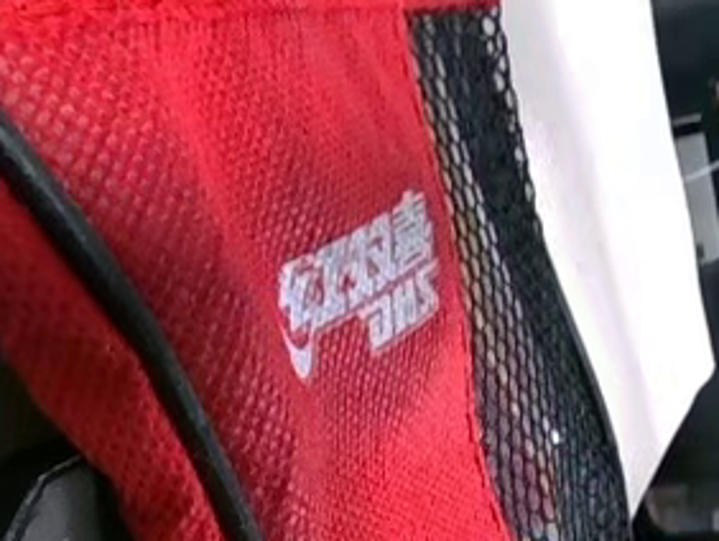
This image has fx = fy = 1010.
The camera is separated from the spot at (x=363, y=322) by 125 mm.
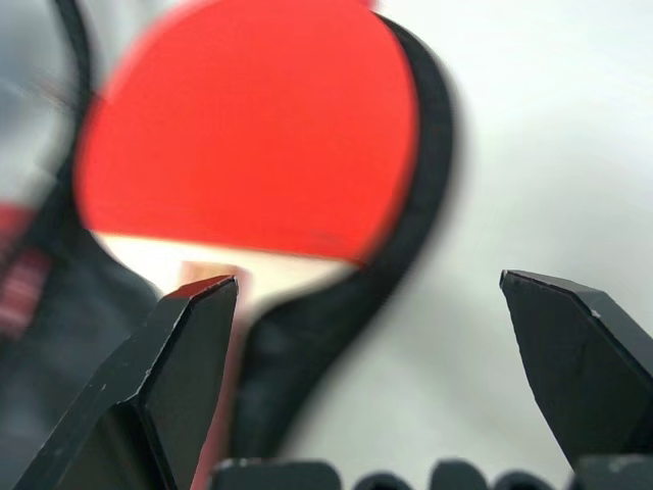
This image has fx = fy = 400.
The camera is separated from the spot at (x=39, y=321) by 207 mm.
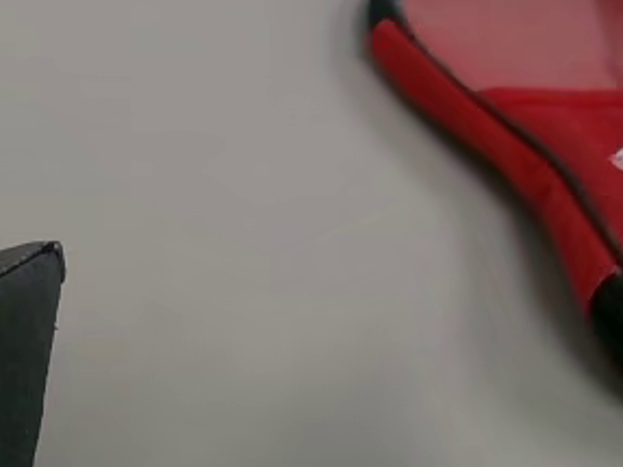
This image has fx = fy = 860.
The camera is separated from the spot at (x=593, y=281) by 202 mm.
